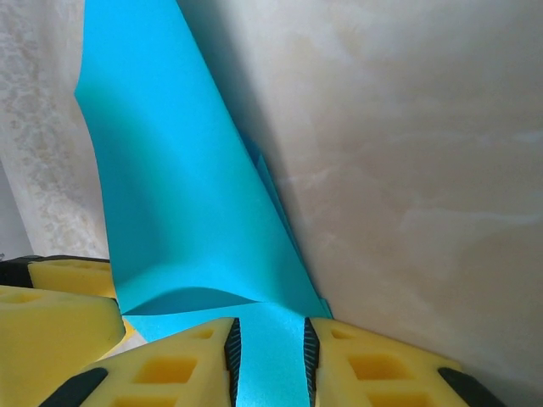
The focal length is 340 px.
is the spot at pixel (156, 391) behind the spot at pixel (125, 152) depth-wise no
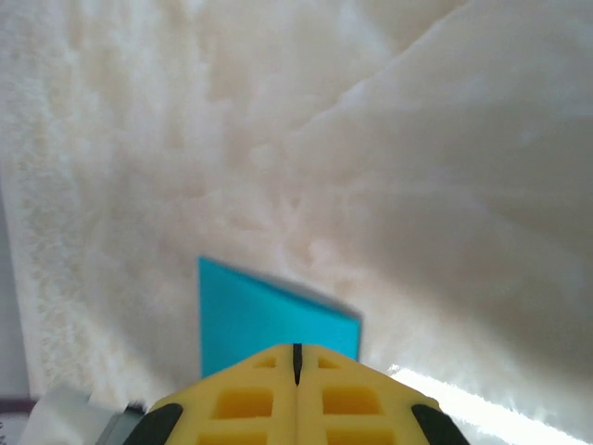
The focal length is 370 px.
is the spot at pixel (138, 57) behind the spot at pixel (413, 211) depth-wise yes
